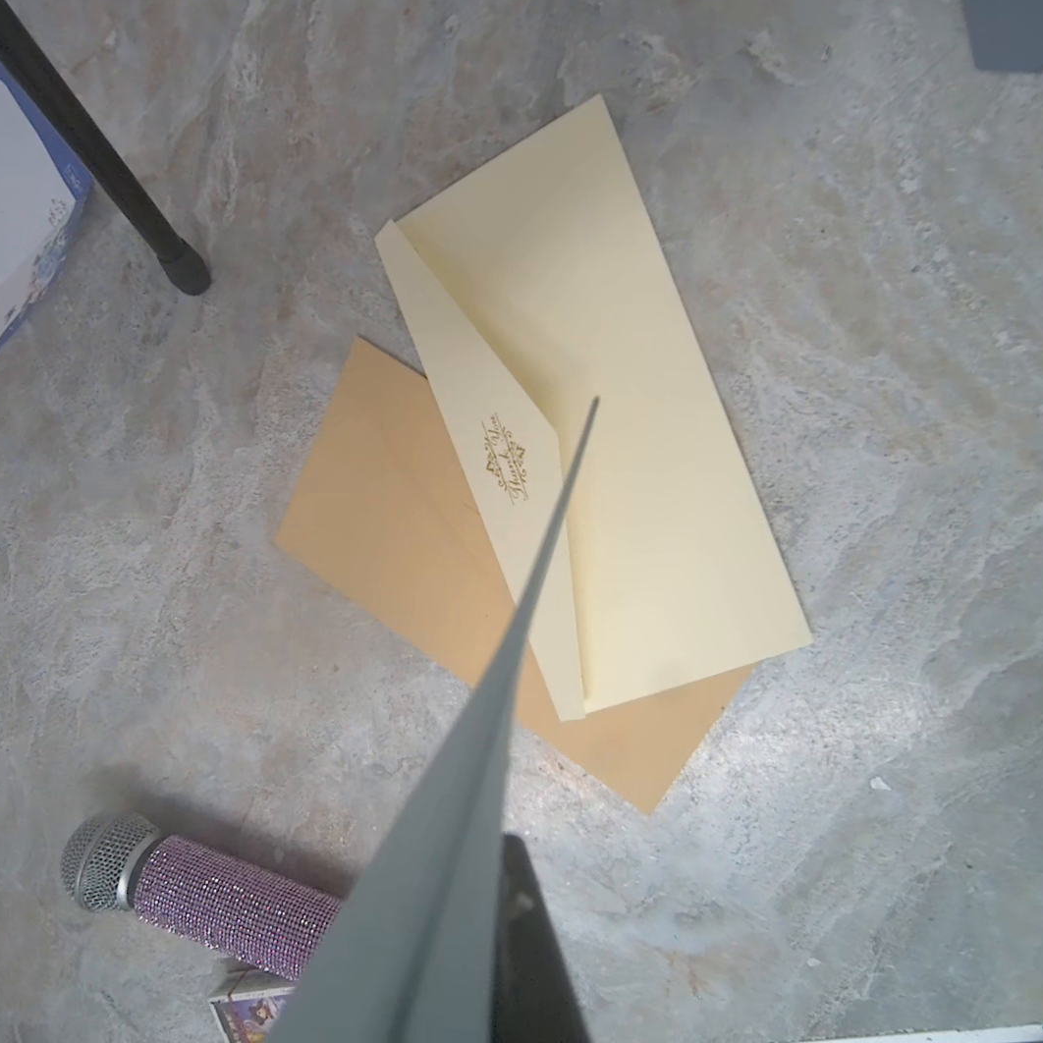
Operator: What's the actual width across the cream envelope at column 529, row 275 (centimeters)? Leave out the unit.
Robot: 11
